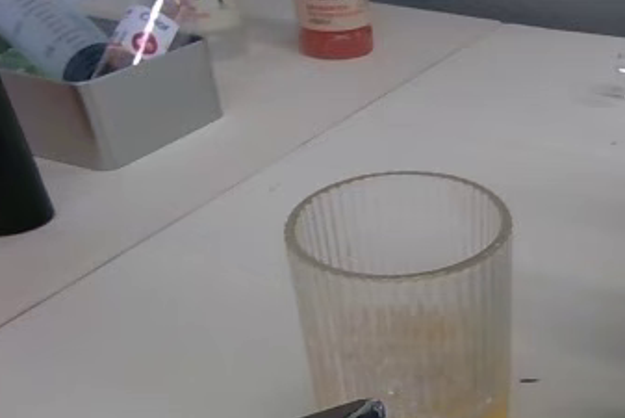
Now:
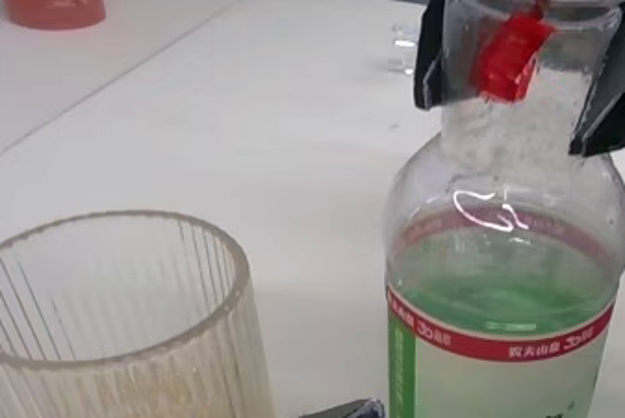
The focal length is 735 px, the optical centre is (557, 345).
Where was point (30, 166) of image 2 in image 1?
[311, 163]
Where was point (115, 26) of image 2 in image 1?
[380, 57]
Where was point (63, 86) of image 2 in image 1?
[339, 102]
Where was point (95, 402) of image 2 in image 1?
[385, 313]
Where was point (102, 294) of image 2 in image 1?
[386, 241]
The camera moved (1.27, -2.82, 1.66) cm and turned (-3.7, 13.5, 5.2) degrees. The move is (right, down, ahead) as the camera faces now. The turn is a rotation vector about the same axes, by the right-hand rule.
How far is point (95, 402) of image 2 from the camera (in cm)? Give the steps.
Same point in image 1: (385, 313)
Lens distortion: small
With the camera's turn undone = (385, 313) rotated by (3.7, -13.5, -5.2) degrees = (182, 286)
Disparity in y = 286 - 402 = -116 px
Pixels from centre = 286 - 345 = -59 px
Depth = (focal length × move down - pixels from centre × move ahead) / disparity = (735 × (-2.82) - (-59) × 1.66) / (-116) = (-2072.7 - (-97.94)) / (-116) = -1974.76 / (-116) = 17.0 cm
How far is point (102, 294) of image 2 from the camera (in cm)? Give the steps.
Same point in image 1: (386, 241)
Lens distortion: small
With the camera's turn undone = (386, 241) rotated by (3.7, -13.5, -5.2) degrees = (174, 206)
Disparity in y = 206 - 294 = -88 px
Pixels from centre = 206 - 345 = -139 px
Depth = (focal length × move down - pixels from centre × move ahead) / disparity = (735 × (-2.82) - (-139) × 1.66) / (-88) = (-2072.7 - (-230.74)) / (-88) = -1841.96 / (-88) = 20.9 cm
